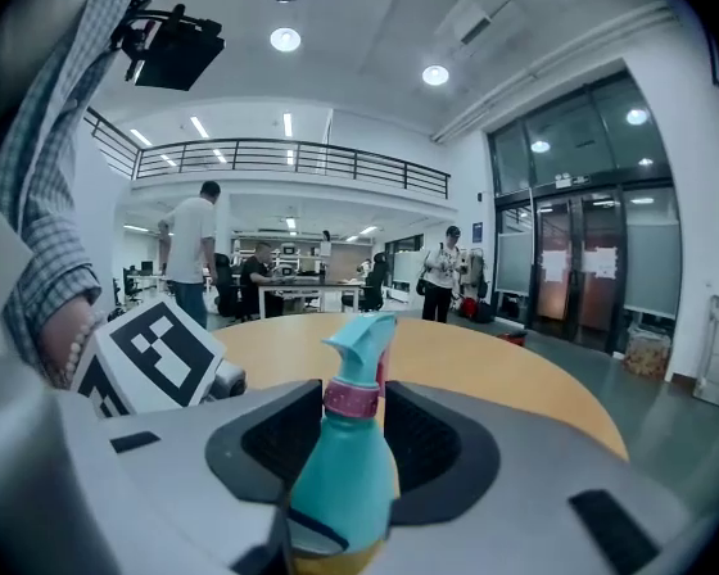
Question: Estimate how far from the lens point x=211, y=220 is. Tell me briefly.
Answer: The camera is 47 inches from point x=211, y=220.

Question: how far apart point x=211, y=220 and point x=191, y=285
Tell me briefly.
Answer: I get 20 inches.

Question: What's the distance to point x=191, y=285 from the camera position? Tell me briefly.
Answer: It's roughly 46 inches from the lens.

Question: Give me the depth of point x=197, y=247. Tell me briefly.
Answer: Roughly 45 inches.

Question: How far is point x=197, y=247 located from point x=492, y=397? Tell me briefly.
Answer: My estimate is 69 inches.

